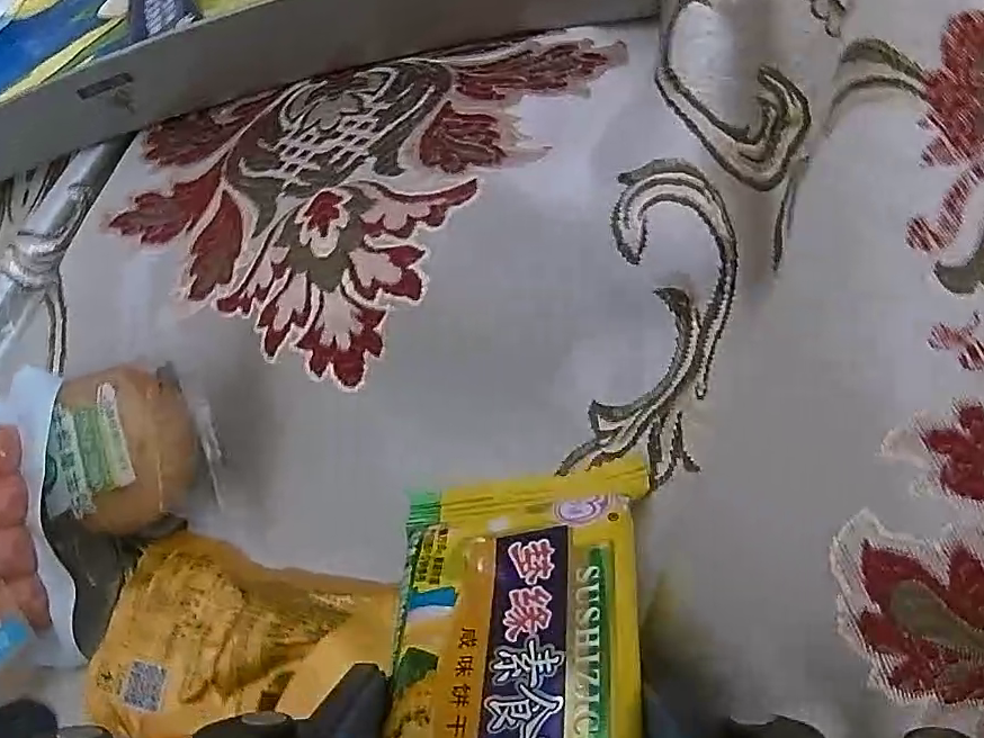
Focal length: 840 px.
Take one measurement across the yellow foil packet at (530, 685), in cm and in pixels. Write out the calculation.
Actual span ~ 3.9 cm
Edge pixels: (394, 687), (639, 684)
Span in pixels = sqrt((639 - 394)**2 + (687 - 684)**2) = 245 px
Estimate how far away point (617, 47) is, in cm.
22.2
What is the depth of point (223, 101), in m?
0.254
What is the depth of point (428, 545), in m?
0.158
